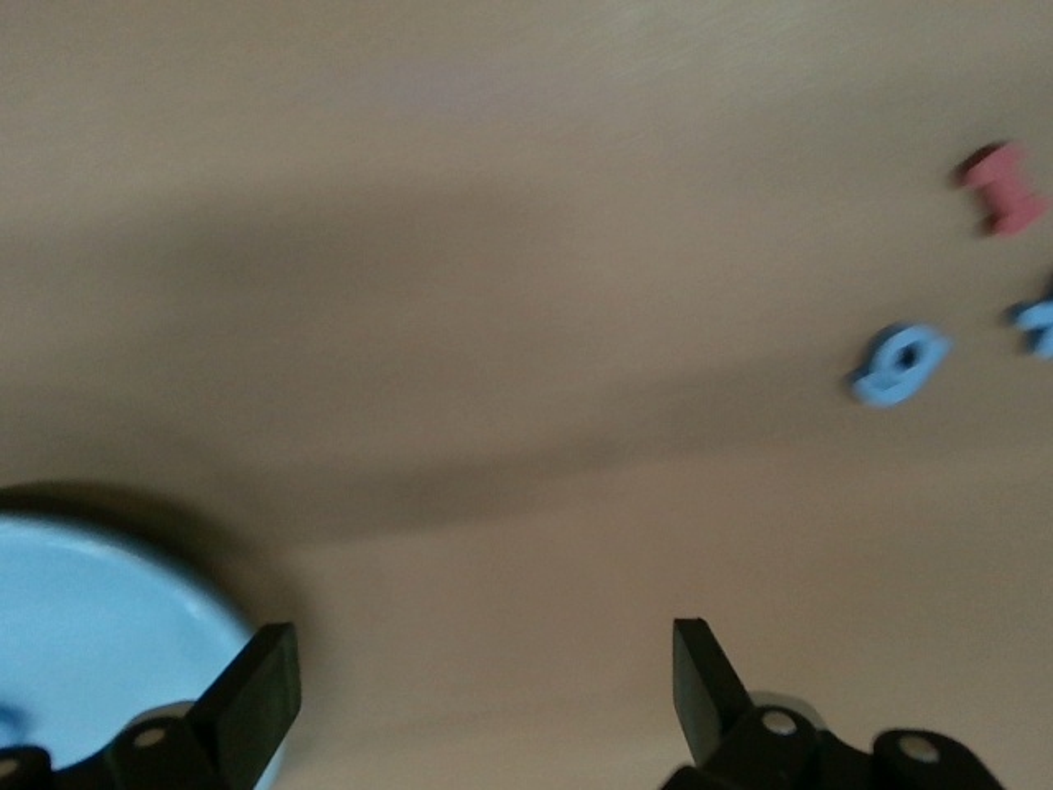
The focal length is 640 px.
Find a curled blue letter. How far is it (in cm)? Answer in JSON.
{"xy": [909, 353], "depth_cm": 25.2}
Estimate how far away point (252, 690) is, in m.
0.122
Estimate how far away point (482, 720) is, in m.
0.315
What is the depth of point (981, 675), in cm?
32.5
